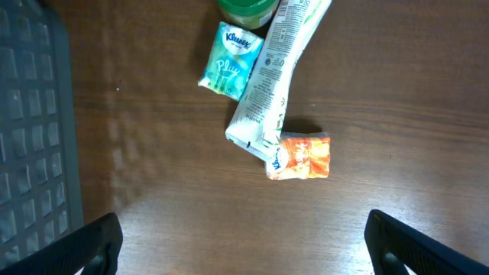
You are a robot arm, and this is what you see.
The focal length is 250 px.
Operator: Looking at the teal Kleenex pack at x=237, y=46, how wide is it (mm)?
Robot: 48 mm
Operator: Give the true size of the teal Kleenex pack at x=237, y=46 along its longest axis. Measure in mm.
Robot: 74 mm
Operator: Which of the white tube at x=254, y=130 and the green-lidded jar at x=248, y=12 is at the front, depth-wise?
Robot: The green-lidded jar
